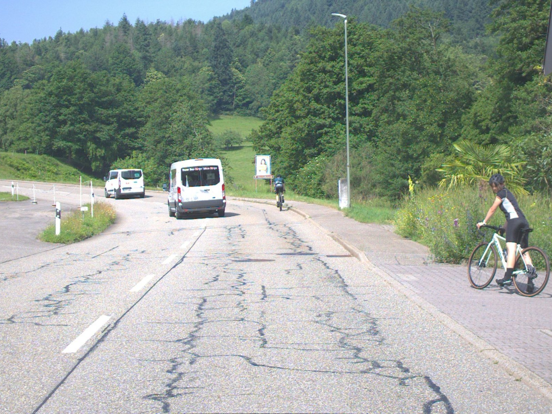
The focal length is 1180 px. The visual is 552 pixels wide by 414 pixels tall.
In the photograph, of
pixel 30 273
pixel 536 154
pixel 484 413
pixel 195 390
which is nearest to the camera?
pixel 484 413

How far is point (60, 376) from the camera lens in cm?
920

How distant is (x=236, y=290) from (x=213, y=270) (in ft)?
11.0

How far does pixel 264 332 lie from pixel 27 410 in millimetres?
4297

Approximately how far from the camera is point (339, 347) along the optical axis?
1077 cm

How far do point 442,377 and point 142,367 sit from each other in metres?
2.40

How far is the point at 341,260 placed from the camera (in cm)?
2160

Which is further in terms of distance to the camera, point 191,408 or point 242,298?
point 242,298

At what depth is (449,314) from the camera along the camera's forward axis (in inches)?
515

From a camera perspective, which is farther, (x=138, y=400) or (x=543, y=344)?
(x=543, y=344)

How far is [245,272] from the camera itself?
61.8 ft

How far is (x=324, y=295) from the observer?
1544 cm

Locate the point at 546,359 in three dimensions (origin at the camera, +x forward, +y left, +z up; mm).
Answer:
(10053, -2296, -1285)

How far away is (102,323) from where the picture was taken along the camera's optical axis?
1240cm

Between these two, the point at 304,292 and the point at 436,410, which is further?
the point at 304,292

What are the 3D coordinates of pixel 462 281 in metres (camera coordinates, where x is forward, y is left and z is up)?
(17.53, -2.76, -1.10)

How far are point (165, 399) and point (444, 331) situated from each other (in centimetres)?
444

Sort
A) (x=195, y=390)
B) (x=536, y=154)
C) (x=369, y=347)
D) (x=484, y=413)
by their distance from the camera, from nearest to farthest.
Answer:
(x=484, y=413)
(x=195, y=390)
(x=369, y=347)
(x=536, y=154)

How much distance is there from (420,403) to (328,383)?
37.1 inches

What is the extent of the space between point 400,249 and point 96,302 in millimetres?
9517

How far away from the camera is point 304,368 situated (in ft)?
31.7

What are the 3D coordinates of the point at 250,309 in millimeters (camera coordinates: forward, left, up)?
(13797, 296, -1186)

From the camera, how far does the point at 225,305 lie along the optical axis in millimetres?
14191
